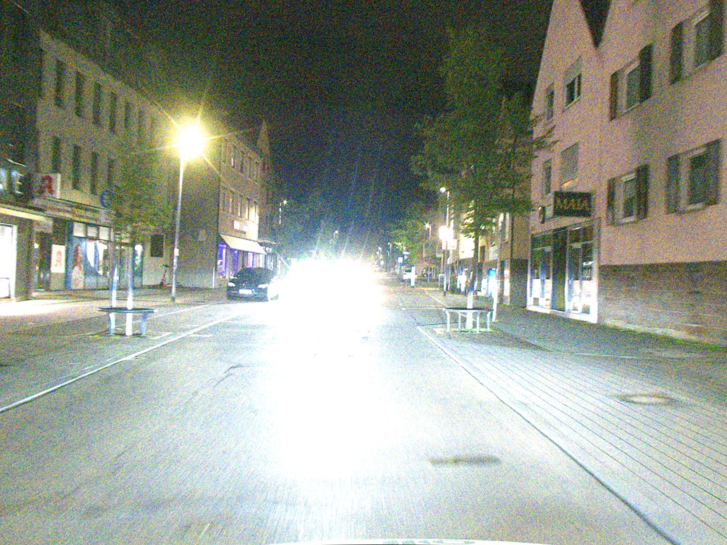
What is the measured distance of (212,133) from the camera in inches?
1730

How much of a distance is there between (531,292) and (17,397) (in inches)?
941

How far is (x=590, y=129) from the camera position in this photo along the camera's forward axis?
22.8 metres

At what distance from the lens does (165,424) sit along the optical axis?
7.44 m

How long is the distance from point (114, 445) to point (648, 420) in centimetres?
528

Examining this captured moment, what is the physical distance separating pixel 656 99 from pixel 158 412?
14.8 metres

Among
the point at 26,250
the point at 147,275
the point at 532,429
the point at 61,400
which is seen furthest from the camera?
the point at 147,275

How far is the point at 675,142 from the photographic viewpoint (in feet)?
55.0

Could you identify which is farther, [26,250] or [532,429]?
[26,250]

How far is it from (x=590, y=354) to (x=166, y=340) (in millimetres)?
8572

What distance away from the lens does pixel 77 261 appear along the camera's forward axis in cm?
3267

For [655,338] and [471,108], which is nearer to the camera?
[655,338]

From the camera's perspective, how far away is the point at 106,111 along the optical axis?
3448cm

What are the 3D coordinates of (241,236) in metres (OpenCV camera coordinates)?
(-8.22, -2.31, 49.68)

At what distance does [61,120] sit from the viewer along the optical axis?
30.2 meters

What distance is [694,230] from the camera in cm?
1571

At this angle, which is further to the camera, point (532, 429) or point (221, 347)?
point (221, 347)

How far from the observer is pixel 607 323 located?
68.1 feet

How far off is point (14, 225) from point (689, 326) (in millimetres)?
20439

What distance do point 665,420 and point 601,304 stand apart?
46.7ft

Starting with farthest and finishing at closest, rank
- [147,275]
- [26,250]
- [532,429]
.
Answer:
1. [147,275]
2. [26,250]
3. [532,429]

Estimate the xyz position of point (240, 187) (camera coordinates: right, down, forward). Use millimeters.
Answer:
(-8188, -5404, 49084)

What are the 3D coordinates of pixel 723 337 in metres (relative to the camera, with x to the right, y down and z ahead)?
(7.06, 1.22, 14.27)
